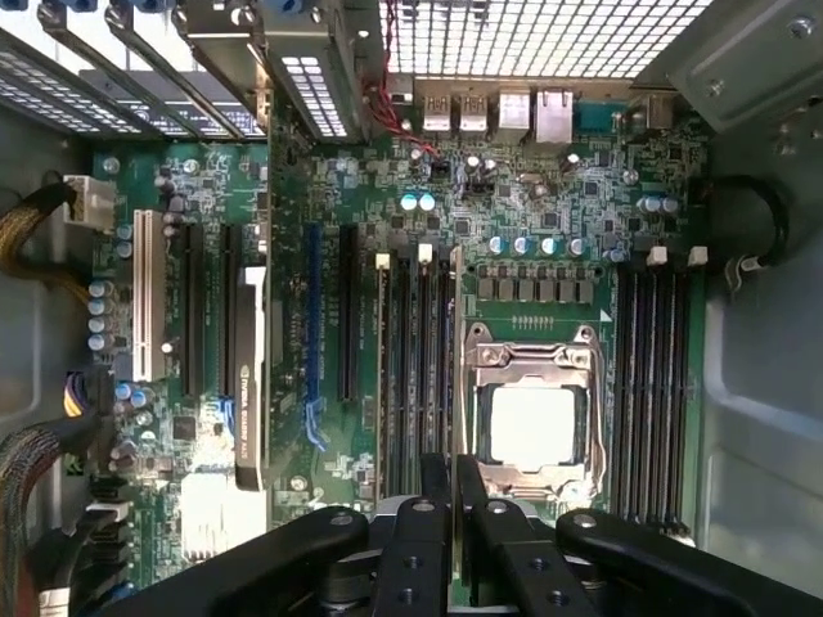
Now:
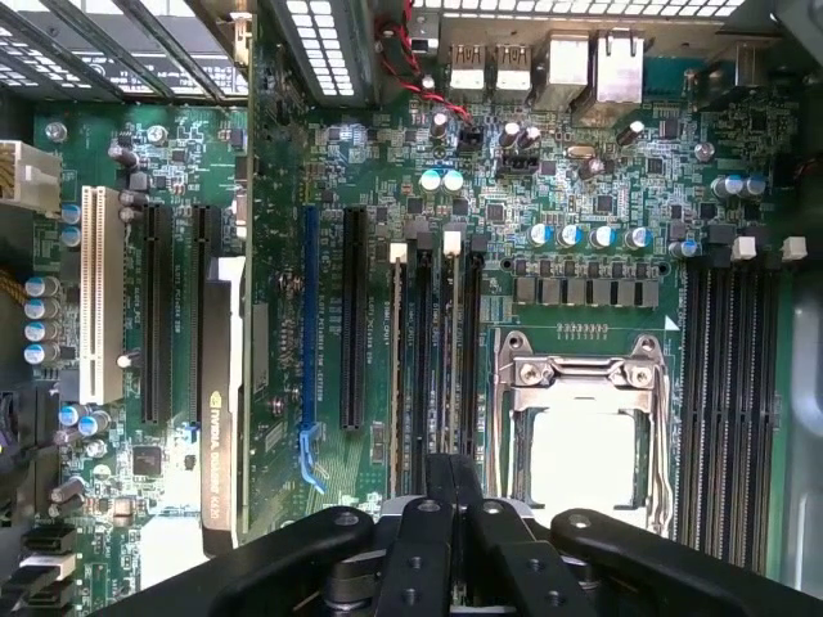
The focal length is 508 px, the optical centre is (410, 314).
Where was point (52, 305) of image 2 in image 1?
[108, 303]
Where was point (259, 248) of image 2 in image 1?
[275, 260]
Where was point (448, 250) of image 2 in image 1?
[422, 258]
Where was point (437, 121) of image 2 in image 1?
[414, 155]
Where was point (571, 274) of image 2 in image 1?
[523, 276]
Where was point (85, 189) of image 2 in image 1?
[136, 212]
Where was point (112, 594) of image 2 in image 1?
[157, 534]
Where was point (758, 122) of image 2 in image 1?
[674, 153]
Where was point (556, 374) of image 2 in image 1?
[511, 357]
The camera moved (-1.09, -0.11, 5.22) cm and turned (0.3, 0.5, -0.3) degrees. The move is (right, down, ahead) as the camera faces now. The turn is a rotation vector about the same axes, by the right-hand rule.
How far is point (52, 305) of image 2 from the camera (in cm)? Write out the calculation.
Match in image 1: (108, 303)
Lens distortion: small
Without the rotation = (108, 303) rotated by (-0.3, -0.5, 0.3) degrees = (102, 304)
Disparity in x = 102 - 52 = 50 px
Pixels from centre = 102 - 410 = -308 px
Depth = (focal length × move right - pixels from centre × move ahead) / disparity = (508 × (-1.09) - (-308) × 5.22) / 50 = (-553.72 - (-1607.76)) / 50 = 1054.04 / 50 = 21.1 cm
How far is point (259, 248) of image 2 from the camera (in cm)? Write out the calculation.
Match in image 1: (275, 260)
Lens distortion: small
Without the rotation = (275, 260) rotated by (-0.3, -0.5, 0.3) degrees = (271, 262)
Disparity in y = 262 - 248 = 14 px
Pixels from centre = 262 - 314 = -52 px
Depth = (focal length × move down - pixels from centre × move ahead) / disparity = (508 × (-0.11) - (-52) × 5.22) / 14 = (-55.88 - (-271.44)) / 14 = 215.56 / 14 = 15.4 cm
